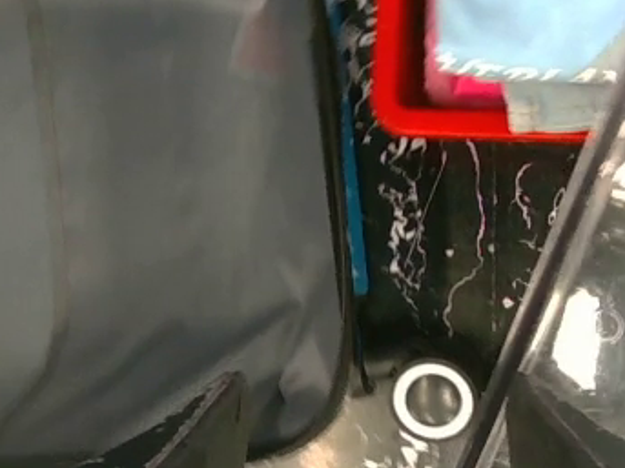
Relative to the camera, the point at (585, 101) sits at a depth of 13.2 in.
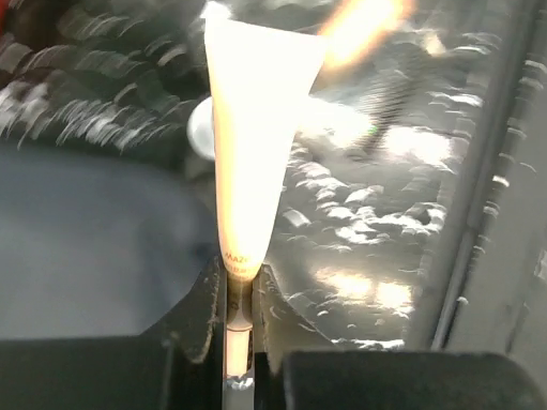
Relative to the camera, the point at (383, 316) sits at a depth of 15.3 in.
